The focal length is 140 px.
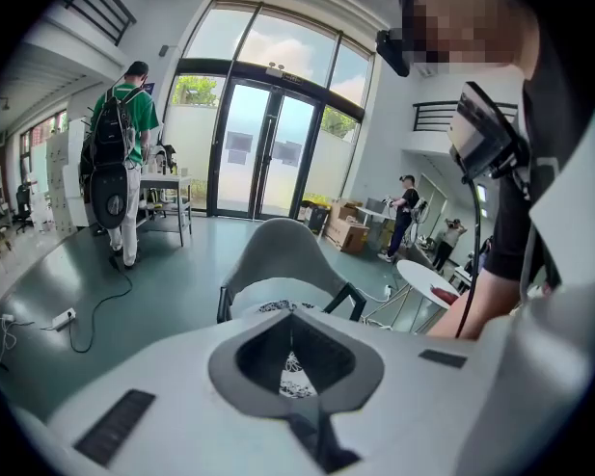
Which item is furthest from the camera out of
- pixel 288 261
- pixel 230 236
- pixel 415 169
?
pixel 415 169

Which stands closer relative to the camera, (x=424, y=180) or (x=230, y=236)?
(x=230, y=236)

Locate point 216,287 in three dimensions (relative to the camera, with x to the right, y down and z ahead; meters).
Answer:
(-0.666, 0.411, 1.070)

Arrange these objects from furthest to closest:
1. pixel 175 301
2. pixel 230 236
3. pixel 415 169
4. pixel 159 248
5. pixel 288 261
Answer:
pixel 415 169 > pixel 230 236 > pixel 159 248 > pixel 175 301 > pixel 288 261

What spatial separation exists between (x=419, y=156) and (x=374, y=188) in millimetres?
1854

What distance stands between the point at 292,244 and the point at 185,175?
162.8cm

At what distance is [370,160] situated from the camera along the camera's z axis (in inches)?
99.19

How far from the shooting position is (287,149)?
2293 millimetres

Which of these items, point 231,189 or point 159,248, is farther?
point 231,189

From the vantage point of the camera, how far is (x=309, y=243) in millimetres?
620

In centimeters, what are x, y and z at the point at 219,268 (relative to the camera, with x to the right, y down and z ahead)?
(-75.4, 29.4, 128.8)

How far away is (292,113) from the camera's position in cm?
201.4

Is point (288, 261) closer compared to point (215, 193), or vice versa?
point (288, 261)

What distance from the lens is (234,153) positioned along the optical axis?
80.99 inches

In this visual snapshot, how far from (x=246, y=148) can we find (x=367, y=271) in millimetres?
2658

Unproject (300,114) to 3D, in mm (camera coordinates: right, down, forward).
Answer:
(62, -2123, 2055)

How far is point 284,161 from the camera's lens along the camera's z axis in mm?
2372

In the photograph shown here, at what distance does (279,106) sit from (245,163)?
1117 millimetres

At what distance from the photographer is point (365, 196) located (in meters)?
2.855

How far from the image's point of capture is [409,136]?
2.430 meters

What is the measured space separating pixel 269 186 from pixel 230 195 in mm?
694

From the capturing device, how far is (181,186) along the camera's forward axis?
1.202 meters

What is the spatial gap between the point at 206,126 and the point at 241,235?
6.029ft
